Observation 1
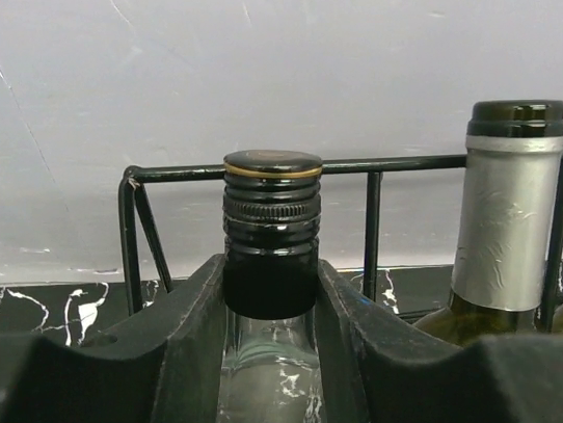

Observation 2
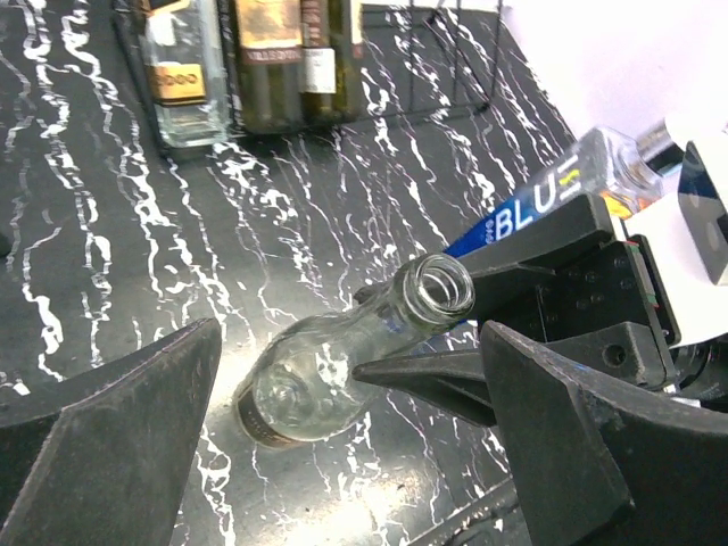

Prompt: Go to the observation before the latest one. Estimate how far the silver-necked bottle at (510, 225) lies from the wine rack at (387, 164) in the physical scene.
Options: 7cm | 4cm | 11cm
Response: 4cm

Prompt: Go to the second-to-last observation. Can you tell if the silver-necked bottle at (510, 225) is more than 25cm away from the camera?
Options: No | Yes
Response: No

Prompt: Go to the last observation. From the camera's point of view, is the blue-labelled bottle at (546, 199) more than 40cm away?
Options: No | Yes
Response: No

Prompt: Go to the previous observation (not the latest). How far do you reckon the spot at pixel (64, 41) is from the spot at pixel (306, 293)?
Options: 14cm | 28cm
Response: 14cm

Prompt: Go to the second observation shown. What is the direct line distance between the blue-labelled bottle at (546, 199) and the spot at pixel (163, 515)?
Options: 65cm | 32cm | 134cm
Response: 32cm

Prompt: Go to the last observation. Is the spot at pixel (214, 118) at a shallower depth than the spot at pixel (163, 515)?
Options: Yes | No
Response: No

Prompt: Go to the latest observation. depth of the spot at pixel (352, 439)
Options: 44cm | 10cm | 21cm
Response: 44cm

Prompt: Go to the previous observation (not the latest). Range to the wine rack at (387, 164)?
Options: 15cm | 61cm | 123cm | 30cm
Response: 15cm

